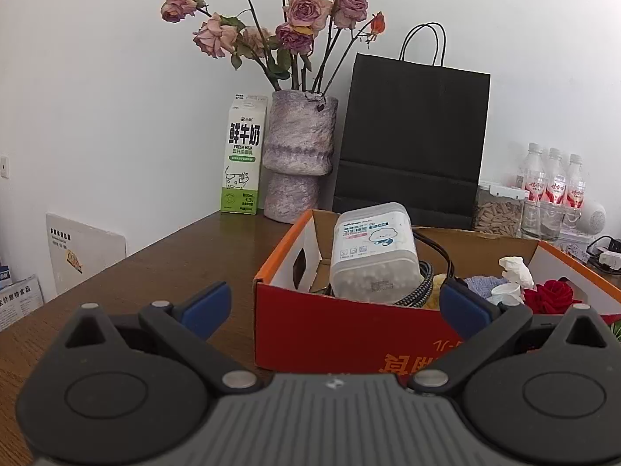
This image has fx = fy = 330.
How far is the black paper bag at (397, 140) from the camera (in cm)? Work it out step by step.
Actual size ≈ 24.8 cm
Endpoints: (343, 132), (482, 153)
Apparent size = √((482 − 343)² + (153 − 132)²) = 141 px
Depth = focal length × actual size / apparent size = 330 × 24.8 / 141 = 58.0 cm
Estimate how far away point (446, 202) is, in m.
0.56
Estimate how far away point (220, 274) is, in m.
0.35
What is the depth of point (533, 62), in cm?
59.5
